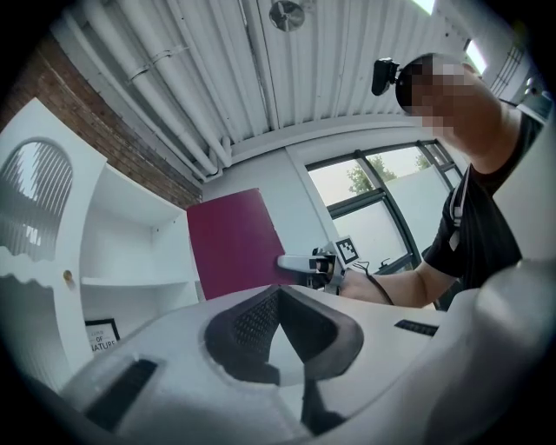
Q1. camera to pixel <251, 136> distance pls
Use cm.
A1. 137.0 centimetres.

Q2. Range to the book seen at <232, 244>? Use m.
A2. 0.240 metres.

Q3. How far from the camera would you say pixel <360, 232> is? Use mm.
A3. 1331 millimetres.

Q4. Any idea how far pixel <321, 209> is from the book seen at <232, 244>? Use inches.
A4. 40.2 inches.

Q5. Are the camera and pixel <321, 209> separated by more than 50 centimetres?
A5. Yes.

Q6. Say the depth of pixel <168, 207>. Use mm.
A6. 475 millimetres.

